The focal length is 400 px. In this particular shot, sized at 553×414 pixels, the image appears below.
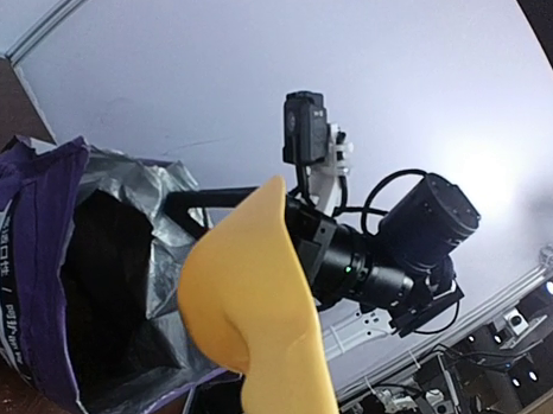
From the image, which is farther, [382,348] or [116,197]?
[382,348]

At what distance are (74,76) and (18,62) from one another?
143 mm

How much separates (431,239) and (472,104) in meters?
0.57

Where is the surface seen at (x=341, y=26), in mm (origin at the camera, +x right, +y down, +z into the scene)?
(117, -341, 698)

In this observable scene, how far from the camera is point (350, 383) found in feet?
2.66

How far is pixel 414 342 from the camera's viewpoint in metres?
0.79

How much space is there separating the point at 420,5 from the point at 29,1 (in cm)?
74.1

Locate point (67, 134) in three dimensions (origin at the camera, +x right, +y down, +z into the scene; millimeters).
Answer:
(-423, -152, 729)

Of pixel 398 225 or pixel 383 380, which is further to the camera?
pixel 383 380

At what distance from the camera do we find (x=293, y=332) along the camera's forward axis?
0.339ft

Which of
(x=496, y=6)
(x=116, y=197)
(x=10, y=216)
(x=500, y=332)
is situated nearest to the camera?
(x=10, y=216)

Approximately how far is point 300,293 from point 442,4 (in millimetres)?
785

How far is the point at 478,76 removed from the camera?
0.71 m

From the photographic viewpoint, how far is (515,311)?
0.75 m

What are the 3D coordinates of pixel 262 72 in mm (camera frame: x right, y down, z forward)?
(-27, -248, 713)

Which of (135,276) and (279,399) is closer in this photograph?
(279,399)

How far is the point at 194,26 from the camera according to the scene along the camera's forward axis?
69.9 centimetres

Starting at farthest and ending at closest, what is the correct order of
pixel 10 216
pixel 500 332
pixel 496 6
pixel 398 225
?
pixel 500 332
pixel 496 6
pixel 398 225
pixel 10 216

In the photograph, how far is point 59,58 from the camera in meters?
0.70

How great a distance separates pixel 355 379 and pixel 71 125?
80.4 centimetres

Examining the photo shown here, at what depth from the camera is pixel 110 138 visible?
0.73m

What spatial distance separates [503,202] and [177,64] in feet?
2.33

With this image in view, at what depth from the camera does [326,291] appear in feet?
0.97
